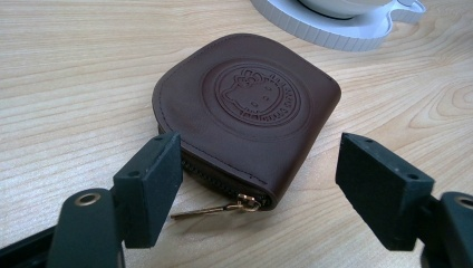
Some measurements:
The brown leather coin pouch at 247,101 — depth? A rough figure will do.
13 centimeters
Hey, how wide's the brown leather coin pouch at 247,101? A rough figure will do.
9 centimeters
